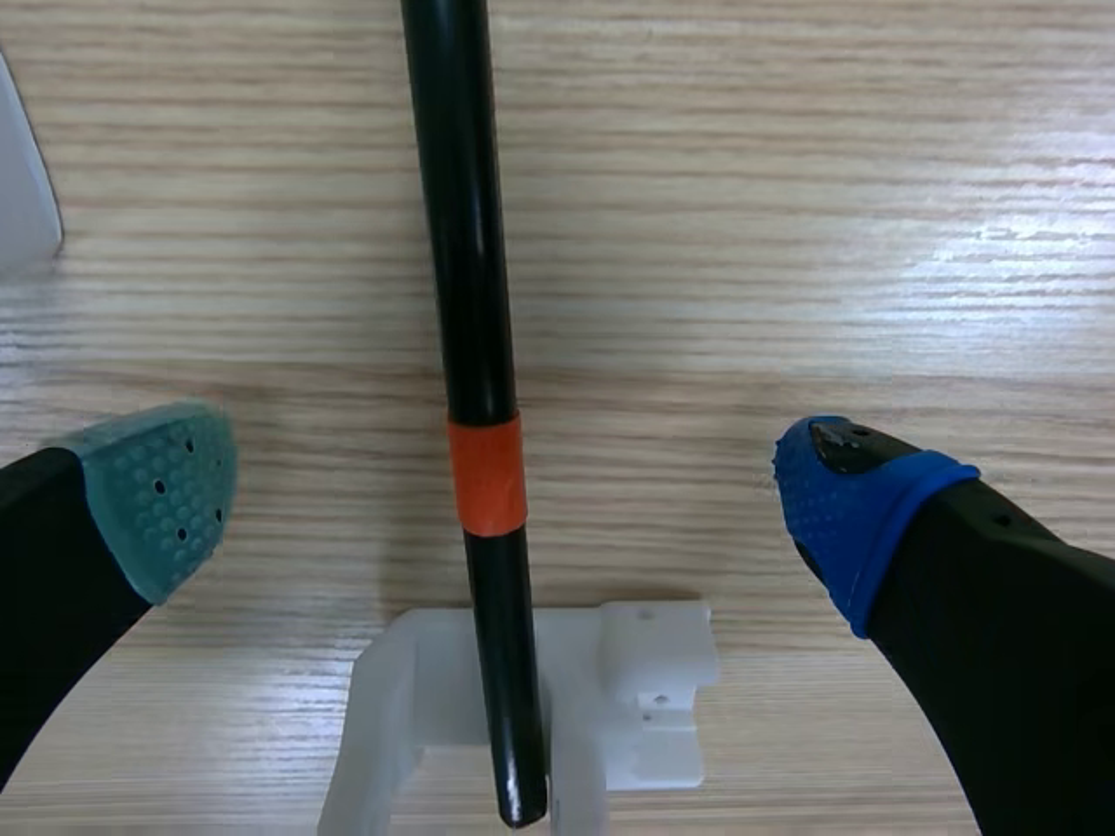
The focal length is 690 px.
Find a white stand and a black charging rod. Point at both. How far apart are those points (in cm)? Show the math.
White stand: pixel (648, 695), depth ≈ 15.9 cm
Black charging rod: pixel (467, 262), depth ≈ 10.0 cm
Offset across the image ≈ 9.5 cm
Depth offset = 15.9 − 10.0 = 5.9 cm
Straight-line distance = √(offset across the image² + depth offset²) = √(9.5² + 5.9²) = 11.2 cm
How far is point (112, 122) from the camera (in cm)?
11.5
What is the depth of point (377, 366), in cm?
14.0
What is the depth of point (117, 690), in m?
0.186
